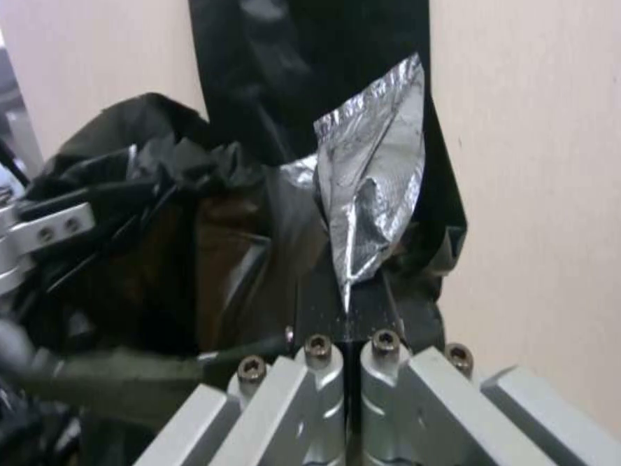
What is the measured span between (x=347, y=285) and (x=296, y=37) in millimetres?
358

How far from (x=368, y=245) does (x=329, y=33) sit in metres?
0.340

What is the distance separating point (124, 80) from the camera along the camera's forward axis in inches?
21.08

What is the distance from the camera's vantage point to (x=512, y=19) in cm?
36.6

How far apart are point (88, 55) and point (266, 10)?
1.093 ft

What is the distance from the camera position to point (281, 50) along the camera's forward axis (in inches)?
16.65

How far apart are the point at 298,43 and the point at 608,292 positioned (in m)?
0.465

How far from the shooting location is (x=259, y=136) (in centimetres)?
46.6

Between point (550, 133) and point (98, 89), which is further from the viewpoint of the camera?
point (98, 89)

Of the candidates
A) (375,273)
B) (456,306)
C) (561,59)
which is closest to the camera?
(375,273)

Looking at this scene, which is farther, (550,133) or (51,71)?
(51,71)

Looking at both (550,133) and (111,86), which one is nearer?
(550,133)

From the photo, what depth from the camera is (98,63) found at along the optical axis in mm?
540

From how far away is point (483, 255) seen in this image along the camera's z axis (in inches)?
18.43

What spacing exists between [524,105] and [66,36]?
26.56 inches

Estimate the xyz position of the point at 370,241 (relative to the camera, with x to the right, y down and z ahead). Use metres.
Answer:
(0.021, 0.002, 0.118)

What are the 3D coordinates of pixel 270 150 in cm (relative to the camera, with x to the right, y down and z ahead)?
(-5.4, -8.5, 46.7)

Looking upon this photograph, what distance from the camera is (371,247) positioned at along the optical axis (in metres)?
0.117

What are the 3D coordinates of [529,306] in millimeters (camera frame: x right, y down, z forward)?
(309, 78, 475)

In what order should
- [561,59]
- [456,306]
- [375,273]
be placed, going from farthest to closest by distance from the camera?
[456,306], [561,59], [375,273]

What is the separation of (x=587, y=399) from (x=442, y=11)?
0.471m

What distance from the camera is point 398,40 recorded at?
391 mm

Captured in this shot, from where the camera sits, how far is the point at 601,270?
16.92 inches
